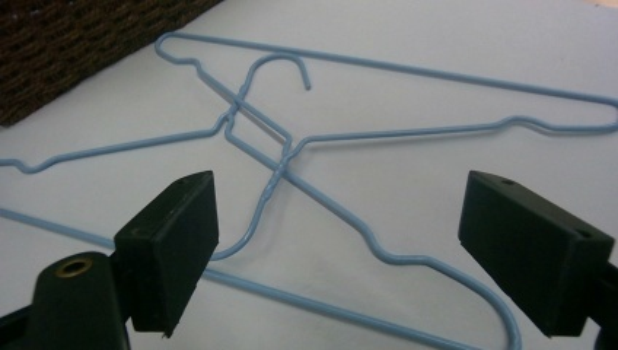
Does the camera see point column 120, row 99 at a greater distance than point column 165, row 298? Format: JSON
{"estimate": true}
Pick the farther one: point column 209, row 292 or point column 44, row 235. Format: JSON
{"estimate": "point column 44, row 235"}
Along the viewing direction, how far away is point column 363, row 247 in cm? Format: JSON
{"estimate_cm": 18.2}
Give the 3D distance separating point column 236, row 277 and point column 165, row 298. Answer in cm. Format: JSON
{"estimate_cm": 11.6}
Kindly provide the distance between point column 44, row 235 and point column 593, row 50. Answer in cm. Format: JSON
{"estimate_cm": 42.5}
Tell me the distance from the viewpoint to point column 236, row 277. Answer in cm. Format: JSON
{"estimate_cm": 17.9}
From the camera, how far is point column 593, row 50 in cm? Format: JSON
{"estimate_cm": 24.7}
